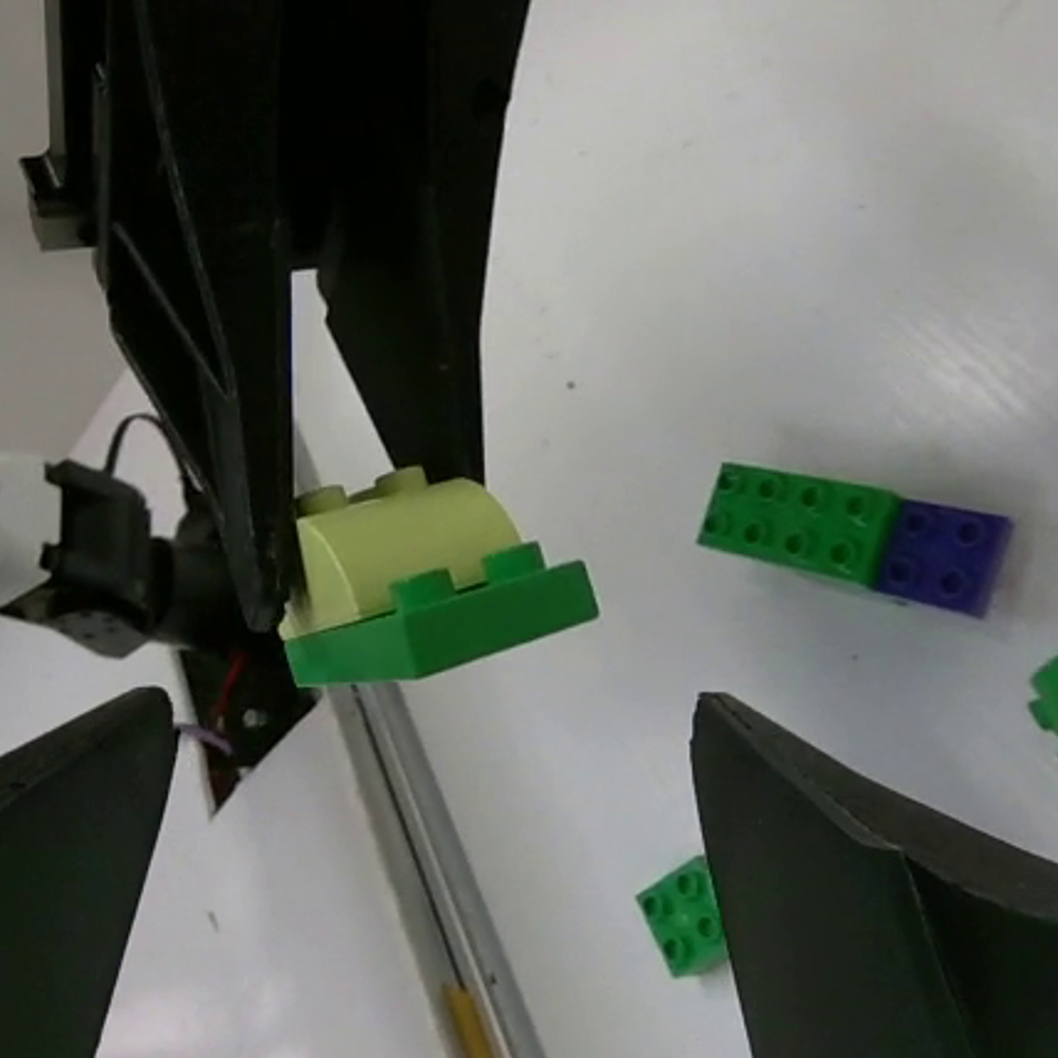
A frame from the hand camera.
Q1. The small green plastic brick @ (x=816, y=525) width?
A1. 0.029 metres

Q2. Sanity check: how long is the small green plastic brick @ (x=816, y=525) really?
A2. 0.063 metres

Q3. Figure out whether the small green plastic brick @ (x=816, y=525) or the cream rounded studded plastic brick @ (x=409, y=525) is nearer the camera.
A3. the cream rounded studded plastic brick

